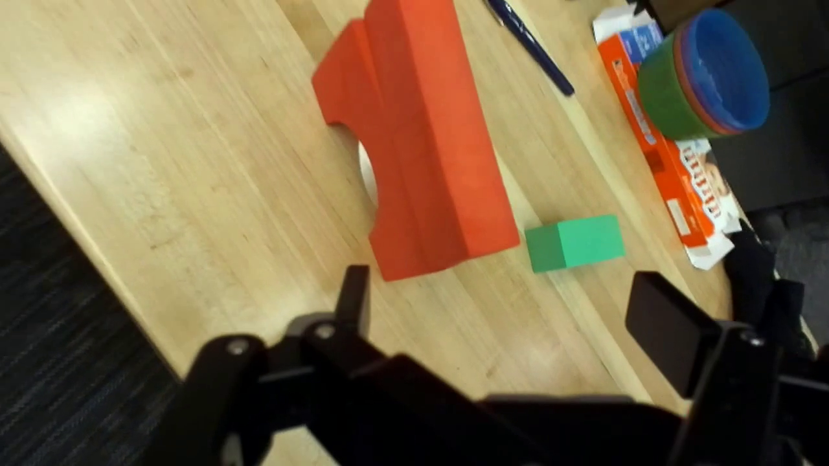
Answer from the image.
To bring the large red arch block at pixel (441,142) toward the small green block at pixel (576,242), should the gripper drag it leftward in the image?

no

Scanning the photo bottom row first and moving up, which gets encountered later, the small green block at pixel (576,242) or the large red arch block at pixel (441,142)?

the large red arch block

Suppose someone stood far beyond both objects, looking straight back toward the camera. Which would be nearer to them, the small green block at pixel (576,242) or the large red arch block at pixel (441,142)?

the small green block

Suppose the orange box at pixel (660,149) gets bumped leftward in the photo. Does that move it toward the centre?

yes

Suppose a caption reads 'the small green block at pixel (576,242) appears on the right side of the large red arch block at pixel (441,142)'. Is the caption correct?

yes

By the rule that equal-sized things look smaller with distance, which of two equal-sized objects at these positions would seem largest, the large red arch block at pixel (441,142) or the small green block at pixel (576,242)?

the large red arch block

